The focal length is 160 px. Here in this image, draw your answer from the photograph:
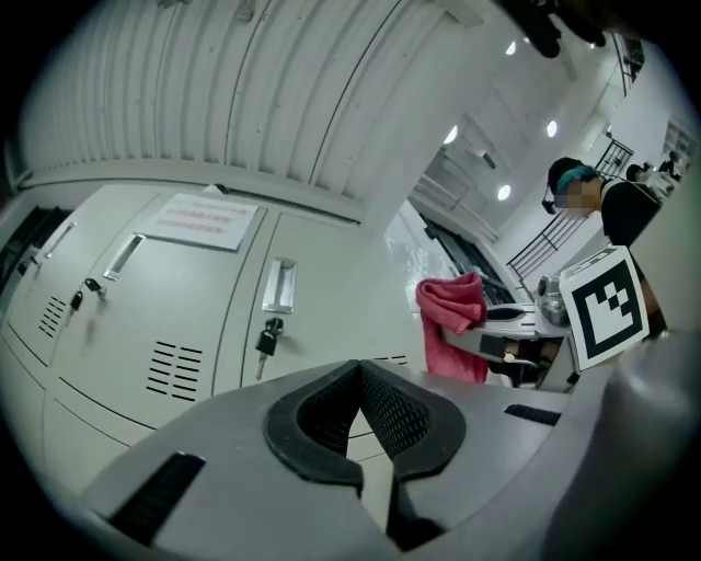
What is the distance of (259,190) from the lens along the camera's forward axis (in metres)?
1.052

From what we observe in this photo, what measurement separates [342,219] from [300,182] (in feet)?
1.555

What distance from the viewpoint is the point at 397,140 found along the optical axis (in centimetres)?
97.3

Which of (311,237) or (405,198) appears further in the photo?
(405,198)

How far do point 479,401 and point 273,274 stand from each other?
27.9 centimetres

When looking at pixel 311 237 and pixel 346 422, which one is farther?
pixel 311 237

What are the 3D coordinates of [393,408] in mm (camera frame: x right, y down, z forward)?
(19, 66, 70)

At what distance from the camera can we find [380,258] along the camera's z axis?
0.406 metres

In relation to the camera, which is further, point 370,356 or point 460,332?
point 370,356

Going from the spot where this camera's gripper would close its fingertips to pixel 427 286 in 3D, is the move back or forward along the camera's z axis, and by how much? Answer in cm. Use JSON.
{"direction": "forward", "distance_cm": 5.4}

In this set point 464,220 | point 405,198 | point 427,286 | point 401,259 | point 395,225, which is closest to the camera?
point 427,286

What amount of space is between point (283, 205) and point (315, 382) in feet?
4.477

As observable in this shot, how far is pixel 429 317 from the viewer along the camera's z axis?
0.523ft

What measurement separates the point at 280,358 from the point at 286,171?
4.711 ft

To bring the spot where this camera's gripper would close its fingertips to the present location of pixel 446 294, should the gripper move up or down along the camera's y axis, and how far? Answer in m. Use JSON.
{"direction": "up", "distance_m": 0.038}

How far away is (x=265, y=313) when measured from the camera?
0.684ft

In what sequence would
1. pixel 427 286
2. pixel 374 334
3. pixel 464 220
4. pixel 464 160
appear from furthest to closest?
pixel 464 220, pixel 464 160, pixel 374 334, pixel 427 286

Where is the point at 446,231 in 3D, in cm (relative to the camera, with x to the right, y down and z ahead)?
(237.5, -121.1, 391.7)

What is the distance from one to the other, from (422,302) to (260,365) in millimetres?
198

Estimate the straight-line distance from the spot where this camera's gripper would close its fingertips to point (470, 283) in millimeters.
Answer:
118

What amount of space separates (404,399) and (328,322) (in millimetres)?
190

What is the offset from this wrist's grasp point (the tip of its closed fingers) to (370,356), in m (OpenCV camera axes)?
(0.015, 0.066, 0.126)

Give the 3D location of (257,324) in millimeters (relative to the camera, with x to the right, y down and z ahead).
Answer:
(-128, 62, 195)

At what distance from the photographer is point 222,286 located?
0.200 m

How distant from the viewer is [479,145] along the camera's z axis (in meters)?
2.552

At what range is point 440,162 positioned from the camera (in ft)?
9.844

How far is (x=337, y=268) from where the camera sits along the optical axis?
1.055 ft
